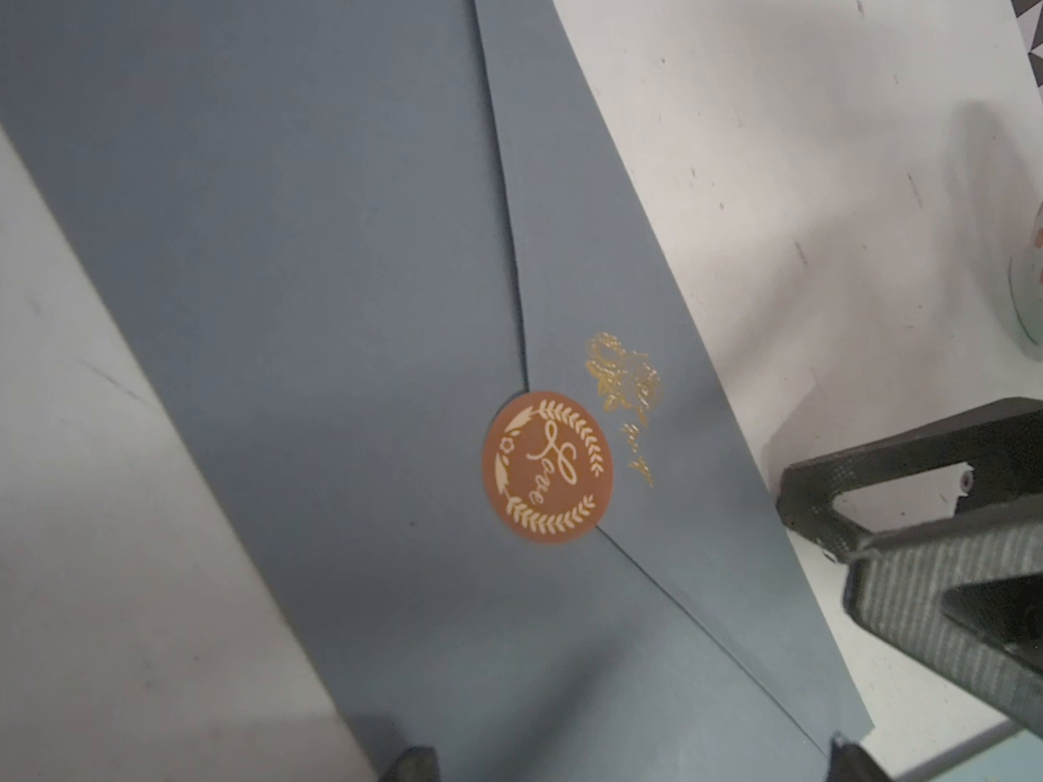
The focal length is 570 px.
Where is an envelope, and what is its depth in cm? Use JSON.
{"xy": [291, 101], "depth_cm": 10.8}
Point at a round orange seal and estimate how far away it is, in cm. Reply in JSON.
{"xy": [547, 456], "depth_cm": 12.7}
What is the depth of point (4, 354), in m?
0.081
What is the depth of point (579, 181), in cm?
14.4
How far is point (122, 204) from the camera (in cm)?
9.1
